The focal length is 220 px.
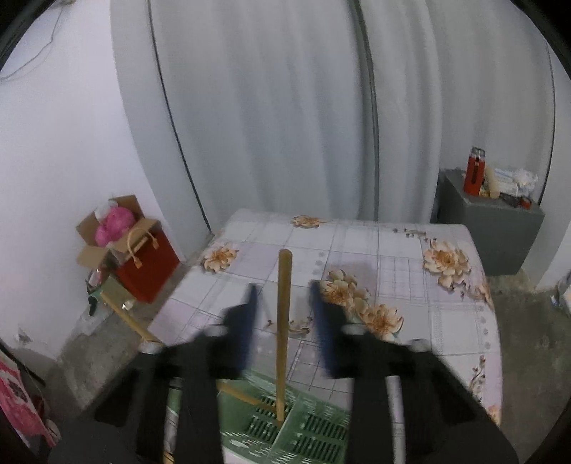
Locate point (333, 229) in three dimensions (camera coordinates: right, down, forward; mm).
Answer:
(112, -14, 492)

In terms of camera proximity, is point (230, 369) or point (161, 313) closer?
point (230, 369)

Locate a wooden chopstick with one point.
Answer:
(284, 321)

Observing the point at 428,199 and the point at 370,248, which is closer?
the point at 370,248

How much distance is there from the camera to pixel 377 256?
0.40 m

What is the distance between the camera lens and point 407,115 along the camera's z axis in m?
0.60

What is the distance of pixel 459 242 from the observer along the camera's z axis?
38.3 centimetres

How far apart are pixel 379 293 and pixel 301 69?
0.82 metres

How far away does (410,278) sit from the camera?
34.2 centimetres

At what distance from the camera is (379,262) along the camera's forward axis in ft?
1.27

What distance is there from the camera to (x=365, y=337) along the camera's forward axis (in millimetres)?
72

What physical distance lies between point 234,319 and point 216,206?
1274 mm

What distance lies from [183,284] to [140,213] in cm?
90.2

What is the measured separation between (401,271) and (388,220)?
60.7 centimetres

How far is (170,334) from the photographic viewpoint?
32.2 centimetres

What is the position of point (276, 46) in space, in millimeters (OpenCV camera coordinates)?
(-31, -770, 648)

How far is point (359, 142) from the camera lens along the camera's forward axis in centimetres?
81.1

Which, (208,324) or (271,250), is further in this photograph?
(271,250)
